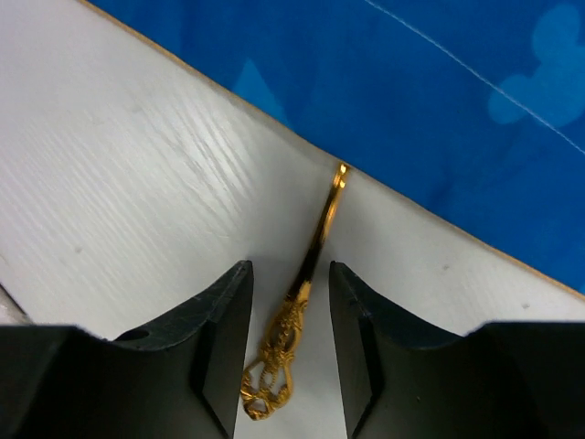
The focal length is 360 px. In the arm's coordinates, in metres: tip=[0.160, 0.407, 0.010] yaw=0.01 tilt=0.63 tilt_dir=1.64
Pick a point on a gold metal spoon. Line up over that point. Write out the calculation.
Gold metal spoon: pixel (279, 343)
Spot straight below the gripper: (289, 265)
Offset right in the picture ≈ -0.004 m
Offset up in the picture ≈ -0.035 m
Picture right, in the arm's axes = (cos(yaw), sin(yaw)) = (cos(0.01), sin(0.01)) = (1.000, 0.010)
Picture up, in the arm's axes = (-sin(yaw), cos(yaw)) = (-0.010, 1.000)
Move = offset right × picture right + offset up × picture up = -0.004 × (1.000, 0.010) + (-0.035) × (-0.010, 1.000) = (-0.004, -0.035) m
Target = tip + move = (0.160, 0.407) + (-0.004, -0.035) = (0.156, 0.372) m
Length of the move = √((-0.004)² + (-0.035)²) = 0.035 m
Already lined up (within 0.02 m)? 0.035 ≥ 0.02, so no
